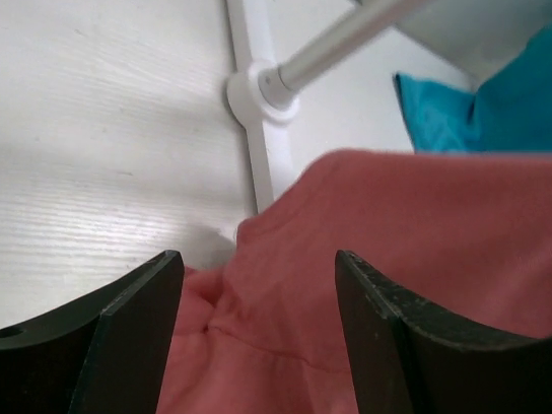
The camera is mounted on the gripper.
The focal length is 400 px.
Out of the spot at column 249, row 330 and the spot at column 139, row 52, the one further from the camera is the spot at column 139, row 52.
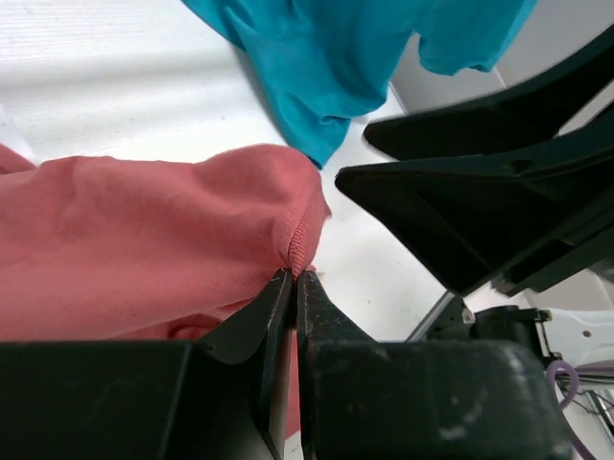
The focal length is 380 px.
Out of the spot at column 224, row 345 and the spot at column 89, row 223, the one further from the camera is the spot at column 89, row 223.
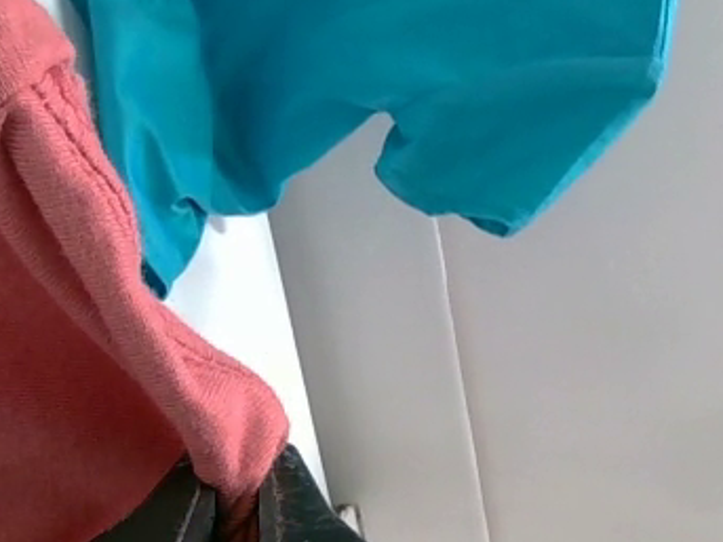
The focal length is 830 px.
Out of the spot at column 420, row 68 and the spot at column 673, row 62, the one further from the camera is the spot at column 673, row 62.
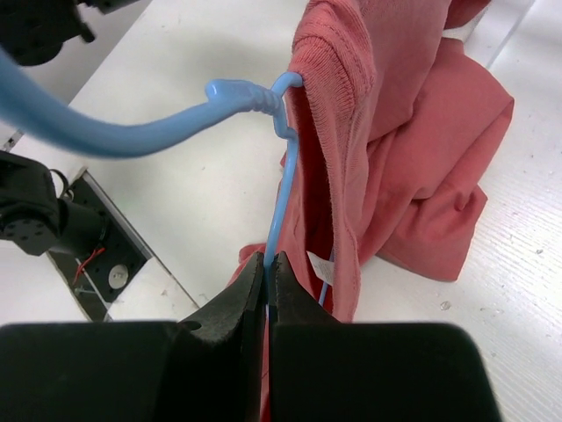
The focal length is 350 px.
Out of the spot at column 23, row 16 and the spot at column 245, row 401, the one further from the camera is the spot at column 23, row 16.
